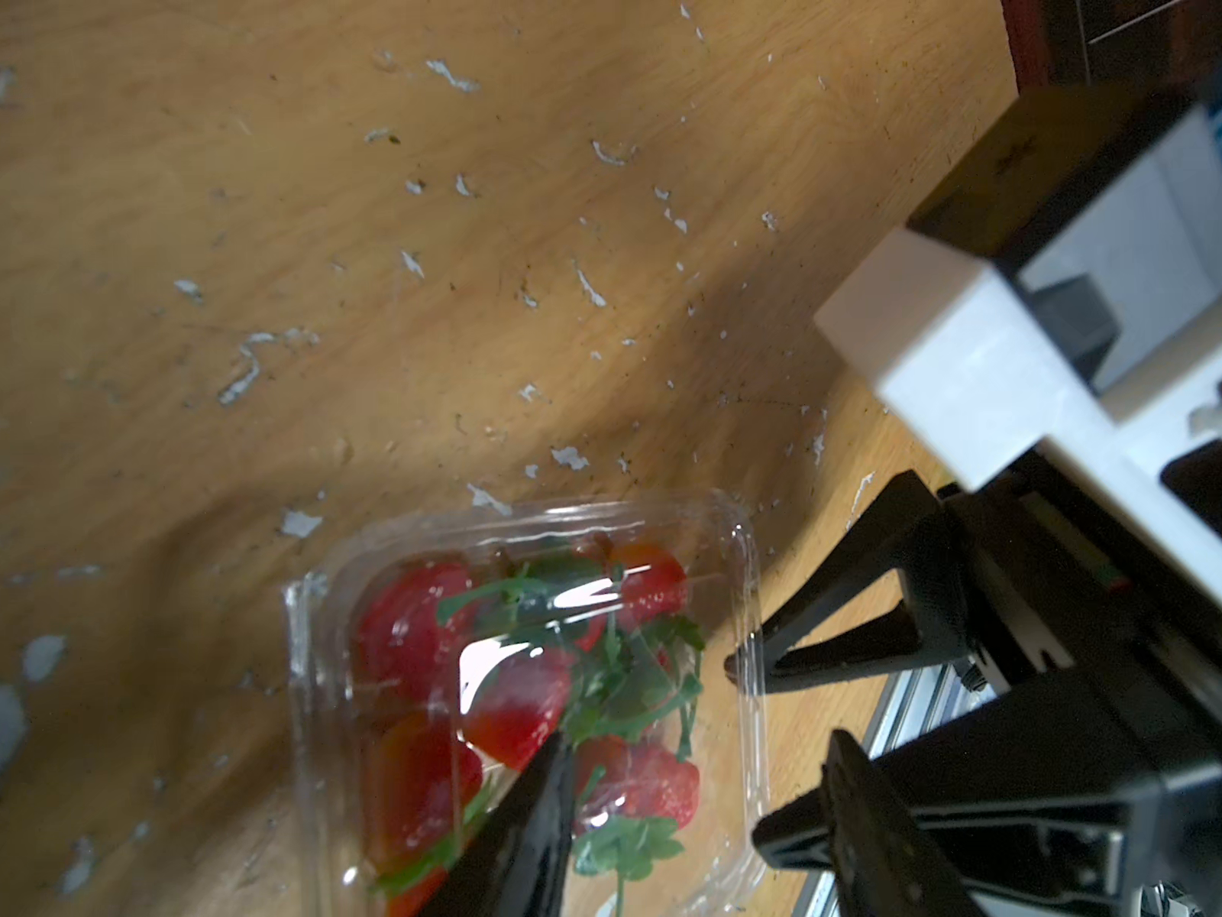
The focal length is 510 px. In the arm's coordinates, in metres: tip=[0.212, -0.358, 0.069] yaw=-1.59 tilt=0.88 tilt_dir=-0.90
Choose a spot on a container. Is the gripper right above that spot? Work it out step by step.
Container: pixel (479, 632)
Going straight down, the gripper lands at: (680, 751)
Error right in the picture ~ -0.019 m
Error up in the picture ~ 0.015 m
Picture right, in the arm's axes = (cos(yaw), sin(yaw)) = (cos(-1.59), sin(-1.59)) = (-0.019, -1.000)
Picture up, in the arm's axes = (-sin(yaw), cos(yaw)) = (1.000, -0.019)
Move = error right * picture right + error up * picture up = -0.019 * (-0.019, -1.000) + 0.015 * (1.000, -0.019) = (0.015, 0.019) m
Target = tip + move = (0.212, -0.358) + (0.015, 0.019) = (0.227, -0.339) m
Distance to move = sqrt(0.015**2 + 0.019**2) = 0.024 m
Lined up (within 0.02 m)? 0.024 >= 0.02, so no
